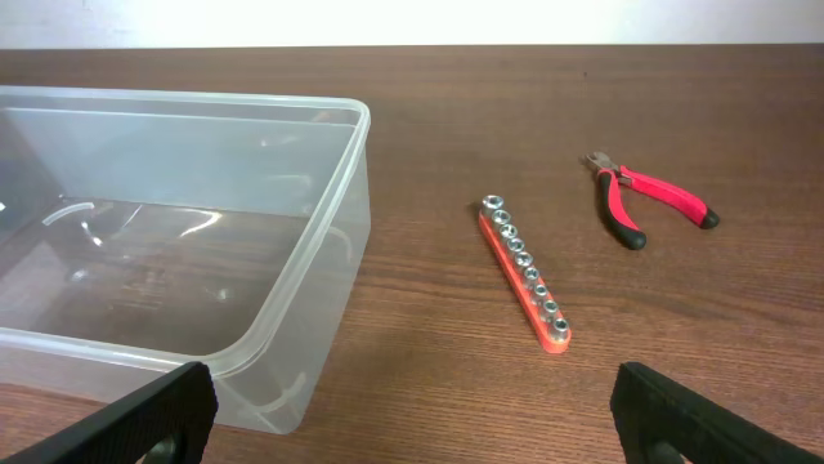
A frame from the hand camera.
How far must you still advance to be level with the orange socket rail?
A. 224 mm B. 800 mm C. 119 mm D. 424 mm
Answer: C
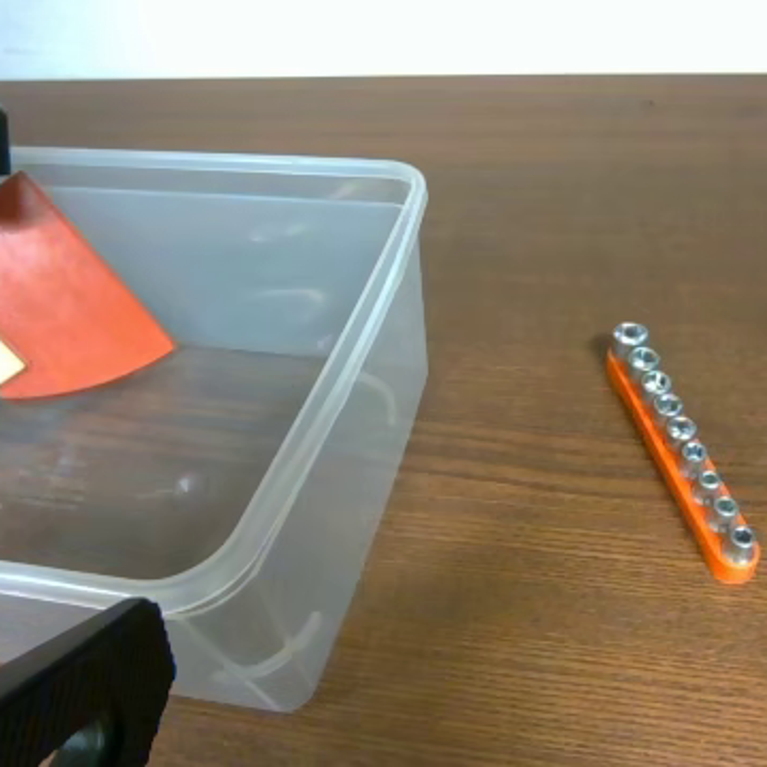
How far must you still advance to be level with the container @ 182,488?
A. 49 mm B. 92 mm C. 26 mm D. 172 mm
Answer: D
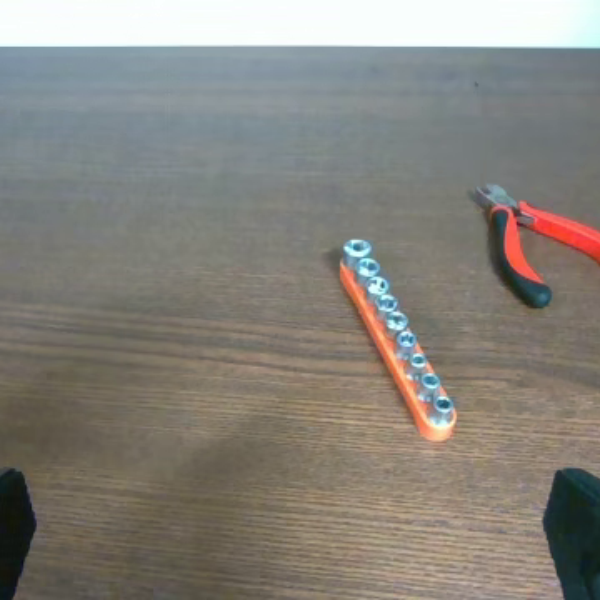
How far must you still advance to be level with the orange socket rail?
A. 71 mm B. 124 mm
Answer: B
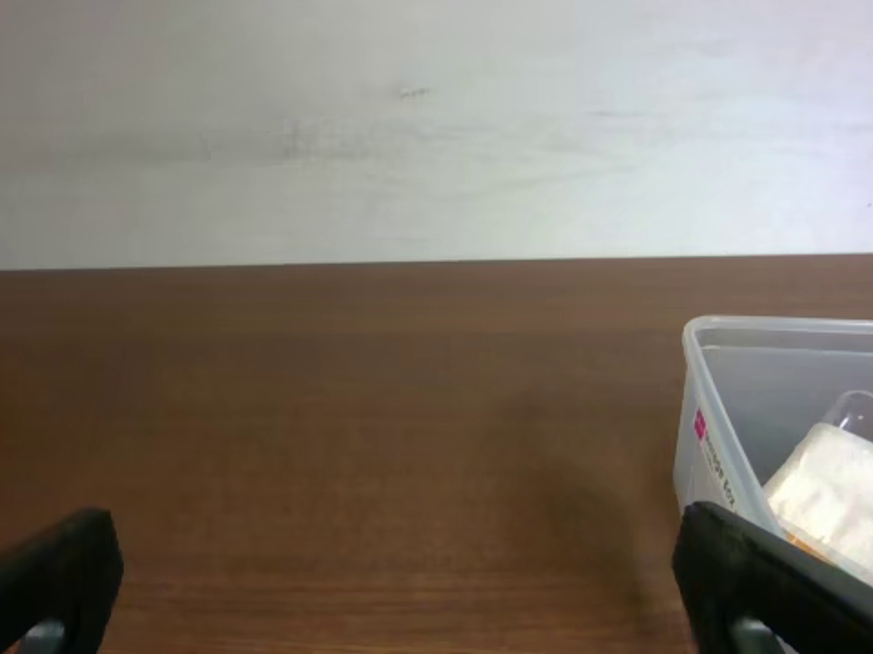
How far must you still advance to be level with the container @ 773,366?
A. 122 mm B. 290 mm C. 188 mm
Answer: C
